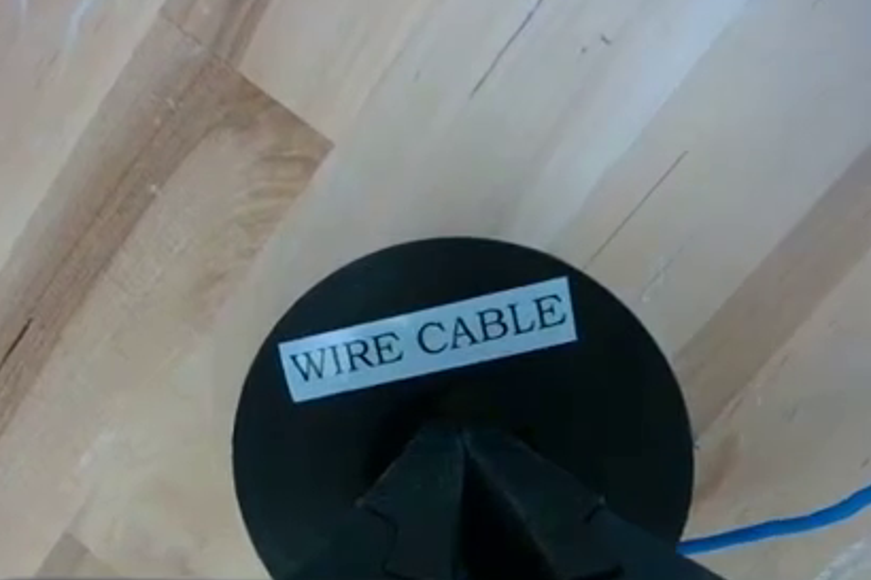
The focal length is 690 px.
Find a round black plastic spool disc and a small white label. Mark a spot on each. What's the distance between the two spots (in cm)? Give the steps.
Round black plastic spool disc: at (578, 396), depth ≈ 11.5 cm
Small white label: at (513, 321), depth ≈ 11.3 cm
Offset in the image plane ≈ 1.7 cm
Depth offset = 11.5 - 11.3 = 0.2 cm
Distance = √(offset in the image plane² + depth offset²) = √(1.7² + 0.2²) = 1.7 cm
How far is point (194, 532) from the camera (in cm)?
13.7
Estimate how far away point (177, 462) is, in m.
0.137
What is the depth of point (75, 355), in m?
0.138
